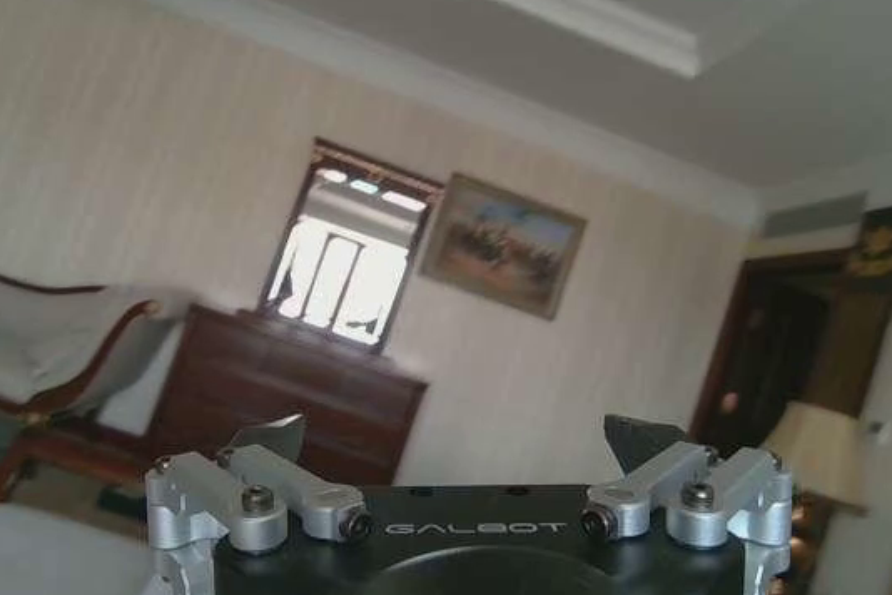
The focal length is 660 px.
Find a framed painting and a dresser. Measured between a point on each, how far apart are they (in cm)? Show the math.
Framed painting: pixel (503, 244), depth ~ 353.0 cm
Dresser: pixel (293, 388), depth ~ 294.6 cm
Difference in the image plane ~ 121.5 cm
Depth difference = 353.0 - 294.6 = 58.4 cm
Distance = sqrt(difference in the image plane**2 + depth difference**2) = sqrt(121.5**2 + 58.4**2) = 134.8 cm
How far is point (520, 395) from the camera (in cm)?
351.3
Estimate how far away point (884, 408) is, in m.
2.388
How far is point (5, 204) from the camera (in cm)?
326.9
